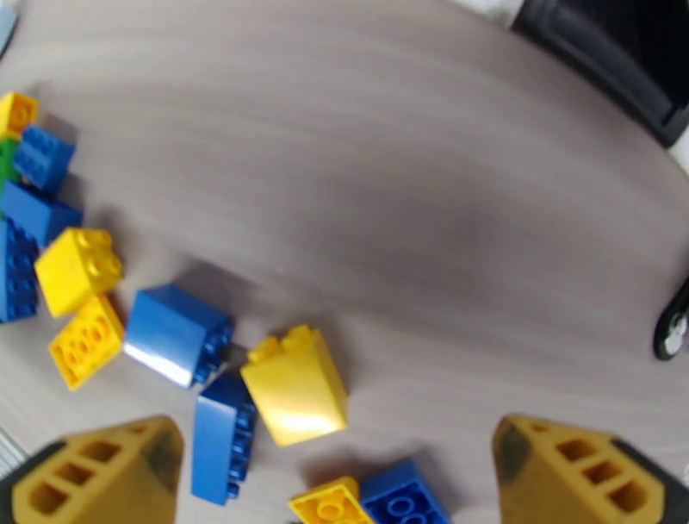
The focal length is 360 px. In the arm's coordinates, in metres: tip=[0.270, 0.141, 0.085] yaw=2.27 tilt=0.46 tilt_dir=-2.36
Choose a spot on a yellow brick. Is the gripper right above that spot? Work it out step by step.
Yellow brick: pixel (290, 375)
Spot straight below the gripper: (354, 365)
Offset right in the picture ~ -0.025 m
Offset up in the picture ~ 0.005 m (measured parallel to the ground, though from here the point appears below the landing spot)
Picture right, in the arm's axes = (cos(yaw), sin(yaw)) = (cos(2.27), sin(2.27)) = (-0.644, 0.765)
Picture up, in the arm's axes = (-sin(yaw), cos(yaw)) = (-0.765, -0.644)
Move = offset right * picture right + offset up * picture up = -0.025 * (-0.644, 0.765) + 0.005 * (-0.765, -0.644) = (0.012, -0.022) m
New position = tip + move = (0.270, 0.141) + (0.012, -0.022) = (0.282, 0.119) m
Distance to move = sqrt(0.012**2 + (-0.022)**2) = 0.025 m
Lined up (within 0.02 m)? 0.025 >= 0.02, so no
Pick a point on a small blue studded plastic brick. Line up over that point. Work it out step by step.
Small blue studded plastic brick: pixel (177, 333)
Spot straight below the gripper: (354, 365)
Offset right in the picture ~ -0.073 m
Offset up in the picture ~ 0.019 m
Picture right, in the arm's axes = (cos(yaw), sin(yaw)) = (cos(2.27), sin(2.27)) = (-0.644, 0.765)
Picture up, in the arm's axes = (-sin(yaw), cos(yaw)) = (-0.765, -0.644)
Move = offset right * picture right + offset up * picture up = -0.073 * (-0.644, 0.765) + 0.019 * (-0.765, -0.644) = (0.032, -0.068) m
New position = tip + move = (0.270, 0.141) + (0.032, -0.068) = (0.302, 0.073) m
Distance to move = sqrt(0.032**2 + (-0.068)**2) = 0.075 m
Lined up before moving (within 0.02 m)? 0.075 >= 0.02, so no
